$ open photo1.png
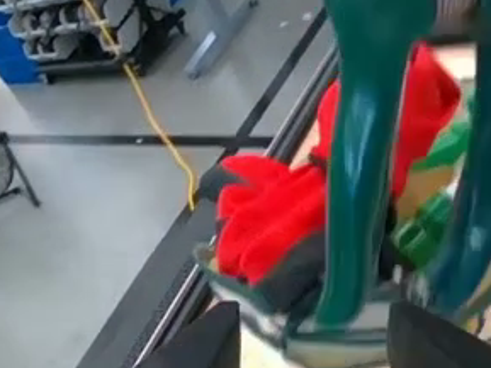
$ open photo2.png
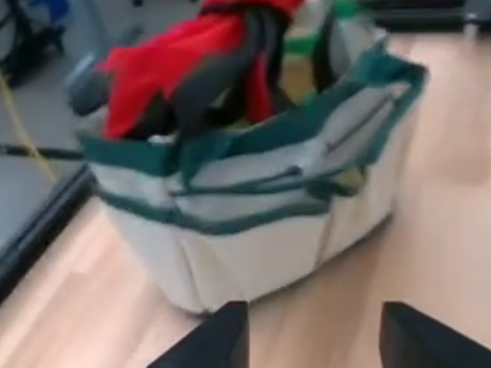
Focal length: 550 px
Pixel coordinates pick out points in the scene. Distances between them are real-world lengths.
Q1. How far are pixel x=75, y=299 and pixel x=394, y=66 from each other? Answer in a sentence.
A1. A straight line from pixel x=75, y=299 to pixel x=394, y=66 would be 28cm long.

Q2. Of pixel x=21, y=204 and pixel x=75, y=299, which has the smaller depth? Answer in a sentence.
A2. Comparing how far pixel x=21, y=204 and pixel x=75, y=299 are from the camera, the nearer is pixel x=75, y=299.

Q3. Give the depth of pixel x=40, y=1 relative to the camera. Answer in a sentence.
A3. From where the picture was taken, pixel x=40, y=1 is about 317cm away.

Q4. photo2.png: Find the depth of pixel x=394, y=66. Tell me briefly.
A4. The range from the camera to pixel x=394, y=66 is 30cm.

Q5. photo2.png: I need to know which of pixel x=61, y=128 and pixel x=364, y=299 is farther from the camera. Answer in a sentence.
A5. In terms of distance to the camera, between pixel x=61, y=128 and pixel x=364, y=299 the larger belongs to pixel x=61, y=128.

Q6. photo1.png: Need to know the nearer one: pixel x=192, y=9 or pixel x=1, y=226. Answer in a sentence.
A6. The nearer to the camera, of pixel x=192, y=9 and pixel x=1, y=226, is pixel x=1, y=226.

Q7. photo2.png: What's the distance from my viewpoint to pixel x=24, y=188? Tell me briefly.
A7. The z-distance from the camera to pixel x=24, y=188 is 216cm.

